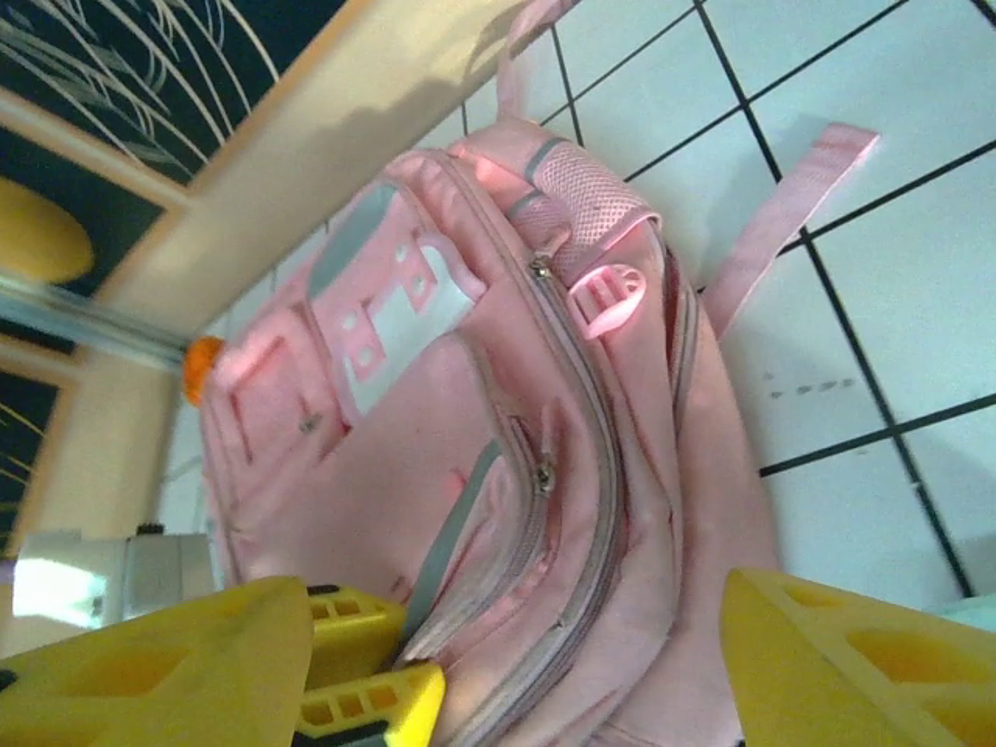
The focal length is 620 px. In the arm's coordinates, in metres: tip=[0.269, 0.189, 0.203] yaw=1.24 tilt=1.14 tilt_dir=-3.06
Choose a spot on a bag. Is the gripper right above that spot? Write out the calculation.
Bag: pixel (472, 424)
Where the gripper would land: (869, 668)
Error right in the image ≈ -0.121 m
Error up in the image ≈ 0.109 m
Image right, in the arm's axes = (cos(yaw), sin(yaw)) = (cos(1.24), sin(1.24)) = (0.325, 0.946)
Image up, in the arm's axes = (-sin(yaw), cos(yaw)) = (-0.946, 0.325)
Move = error right × image right + error up × image up = -0.121 × (0.325, 0.946) + 0.109 × (-0.946, 0.325) = (-0.142, -0.079) m
Goal = tip + move = (0.269, 0.189) + (-0.142, -0.079) = (0.127, 0.110) m
Length of the move = √((-0.142)² + (-0.079)²) = 0.162 m
Lined up (within 0.02 m)? 0.162 ≥ 0.02, so no
